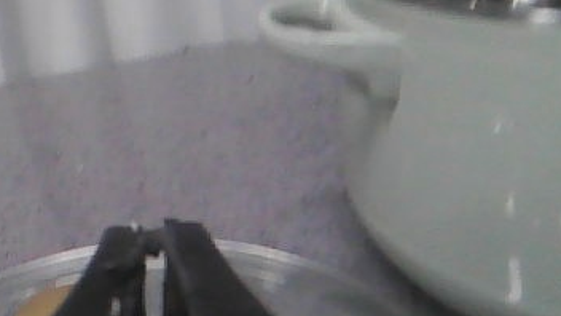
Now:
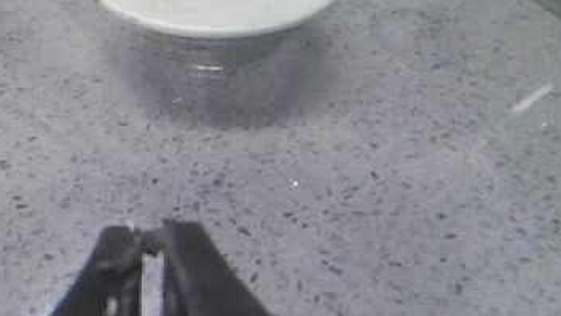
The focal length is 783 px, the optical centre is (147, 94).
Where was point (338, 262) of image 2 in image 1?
out of view
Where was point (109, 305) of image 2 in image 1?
on the gripper
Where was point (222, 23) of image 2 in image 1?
out of view
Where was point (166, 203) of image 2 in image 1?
out of view
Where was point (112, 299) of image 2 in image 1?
on the gripper
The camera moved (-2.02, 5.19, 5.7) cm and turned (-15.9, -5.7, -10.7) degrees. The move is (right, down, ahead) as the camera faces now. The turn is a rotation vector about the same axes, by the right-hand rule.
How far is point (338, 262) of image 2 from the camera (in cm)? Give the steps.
Match in image 1: out of view, so can't triangulate
Estimated depth ≈ 17.6 cm
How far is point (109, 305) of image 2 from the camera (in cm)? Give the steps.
Match in image 1: it moves with the camera, so can't triangulate
Estimated depth ≈ 8.7 cm
